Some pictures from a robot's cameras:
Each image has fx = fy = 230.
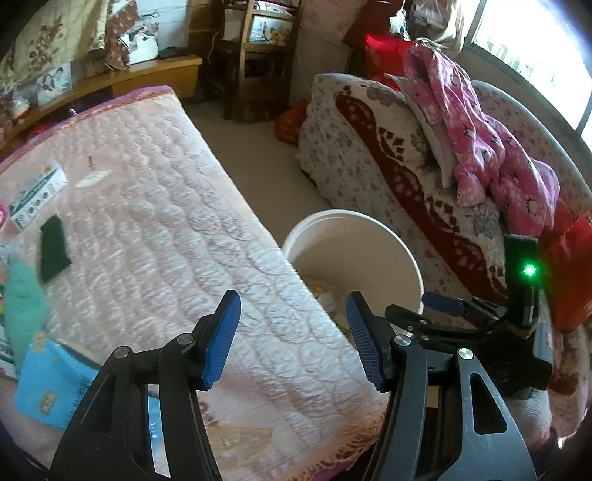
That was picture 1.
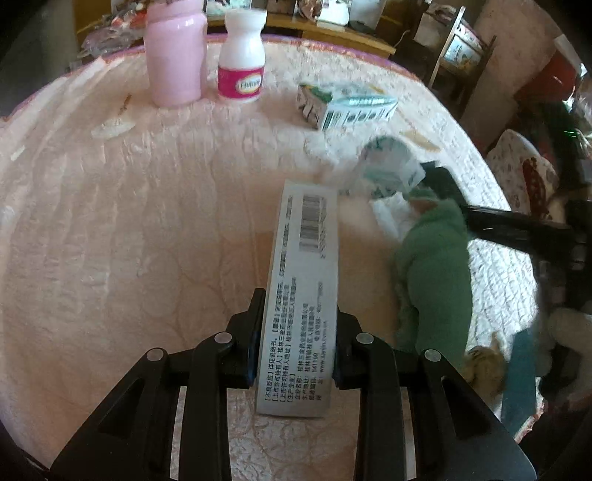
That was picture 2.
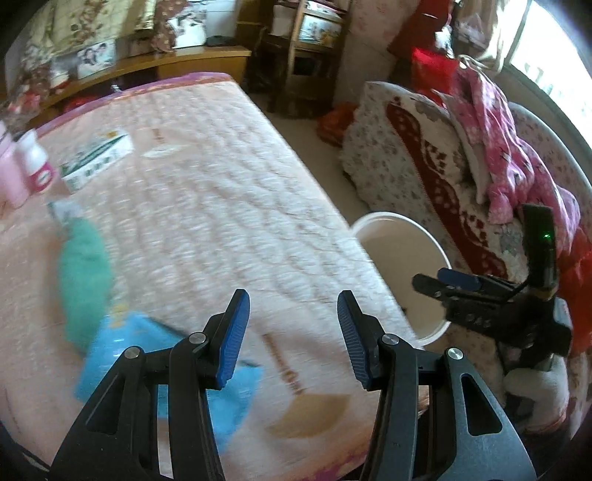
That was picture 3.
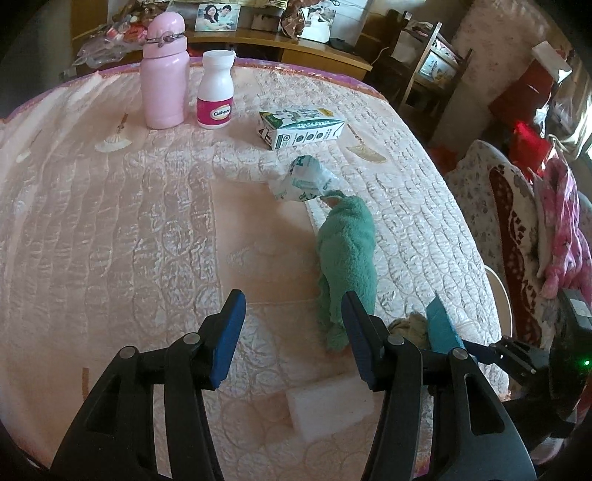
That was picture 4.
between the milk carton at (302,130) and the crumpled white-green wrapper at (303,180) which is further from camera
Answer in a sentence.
The milk carton is further.
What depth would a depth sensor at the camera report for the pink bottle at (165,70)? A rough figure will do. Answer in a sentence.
I'd say 0.18 m.
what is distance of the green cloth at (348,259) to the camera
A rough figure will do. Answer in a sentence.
The green cloth at (348,259) sits about 0.16 m away.
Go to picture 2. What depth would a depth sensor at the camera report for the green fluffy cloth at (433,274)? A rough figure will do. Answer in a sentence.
It's roughly 0.11 m from the lens.
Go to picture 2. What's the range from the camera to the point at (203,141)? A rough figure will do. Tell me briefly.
Around 0.18 m.
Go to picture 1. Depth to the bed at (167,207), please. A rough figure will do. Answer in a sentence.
I'd estimate 0.24 m.
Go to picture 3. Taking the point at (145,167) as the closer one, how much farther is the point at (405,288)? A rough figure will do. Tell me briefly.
About 0.26 m.
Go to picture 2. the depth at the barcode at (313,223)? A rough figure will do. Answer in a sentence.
The barcode at (313,223) sits about 0.10 m away.
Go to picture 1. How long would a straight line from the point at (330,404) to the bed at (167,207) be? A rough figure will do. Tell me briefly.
0.27 m
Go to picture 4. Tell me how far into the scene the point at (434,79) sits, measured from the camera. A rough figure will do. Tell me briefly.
0.94 m.
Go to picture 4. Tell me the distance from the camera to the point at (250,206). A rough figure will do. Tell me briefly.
Estimated at 0.22 m.
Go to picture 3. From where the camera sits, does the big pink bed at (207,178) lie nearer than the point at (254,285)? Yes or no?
No.
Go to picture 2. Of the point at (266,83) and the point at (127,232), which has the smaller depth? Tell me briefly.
The point at (127,232), by the look of it.
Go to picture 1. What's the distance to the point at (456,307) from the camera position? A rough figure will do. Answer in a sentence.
It's roughly 0.19 m from the lens.
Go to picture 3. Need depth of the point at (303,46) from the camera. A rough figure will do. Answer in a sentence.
It's about 0.95 m away.
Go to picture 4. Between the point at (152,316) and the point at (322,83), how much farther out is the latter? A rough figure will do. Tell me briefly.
Approximately 0.31 m.
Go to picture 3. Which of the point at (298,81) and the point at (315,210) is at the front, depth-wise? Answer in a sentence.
I'd say the point at (315,210).
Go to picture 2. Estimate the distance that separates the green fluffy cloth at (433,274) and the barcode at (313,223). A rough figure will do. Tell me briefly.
Somewhere around 0.07 m.
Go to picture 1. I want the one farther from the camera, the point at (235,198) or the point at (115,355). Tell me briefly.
The point at (235,198), I'd say.
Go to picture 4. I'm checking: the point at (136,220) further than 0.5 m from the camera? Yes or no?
No.
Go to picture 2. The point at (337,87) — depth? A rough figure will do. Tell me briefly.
Roughly 0.19 m from the viewpoint.
